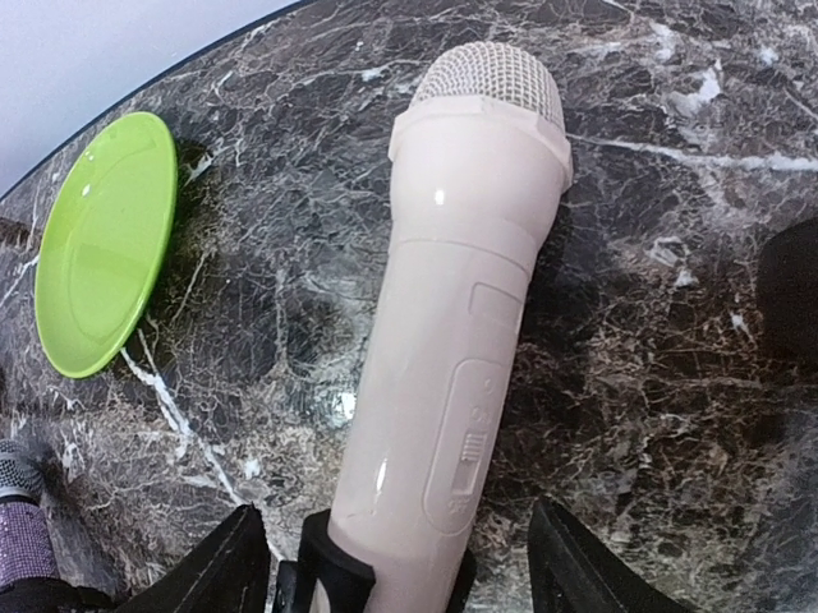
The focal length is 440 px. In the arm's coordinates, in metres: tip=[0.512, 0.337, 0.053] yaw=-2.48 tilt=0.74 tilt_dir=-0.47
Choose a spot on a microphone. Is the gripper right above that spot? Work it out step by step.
Microphone: pixel (478, 147)
Where the gripper would land: (399, 529)
Offset right in the picture ≈ 0.025 m
Offset up in the picture ≈ 0.084 m
Picture right, in the arm's axes = (cos(yaw), sin(yaw)) = (cos(-2.48), sin(-2.48)) = (-0.789, -0.614)
Picture up, in the arm's axes = (-sin(yaw), cos(yaw)) = (0.614, -0.789)
Move = offset right × picture right + offset up × picture up = 0.025 × (-0.789, -0.614) + 0.084 × (0.614, -0.789) = (0.032, -0.082) m
Target = tip + move = (0.512, 0.337) + (0.032, -0.082) = (0.544, 0.255) m
Distance to move = √(0.032² + (-0.082)²) = 0.088 m
Lined up (within 0.02 m)? 0.088 ≥ 0.02, so no
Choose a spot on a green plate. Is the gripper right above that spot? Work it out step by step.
Green plate: pixel (109, 224)
Where the gripper would land: (399, 529)
Offset right in the picture ≈ -0.184 m
Offset up in the picture ≈ 0.122 m
Picture right, in the arm's axes = (cos(yaw), sin(yaw)) = (cos(-2.48), sin(-2.48)) = (-0.789, -0.614)
Picture up, in the arm's axes = (-sin(yaw), cos(yaw)) = (0.614, -0.789)
Move = offset right × picture right + offset up × picture up = -0.184 × (-0.789, -0.614) + 0.122 × (0.614, -0.789) = (0.220, 0.017) m
Target = tip + move = (0.512, 0.337) + (0.220, 0.017) = (0.732, 0.354) m
Distance to move = √(0.220² + 0.017²) = 0.221 m
Lined up (within 0.02 m)? 0.221 ≥ 0.02, so no
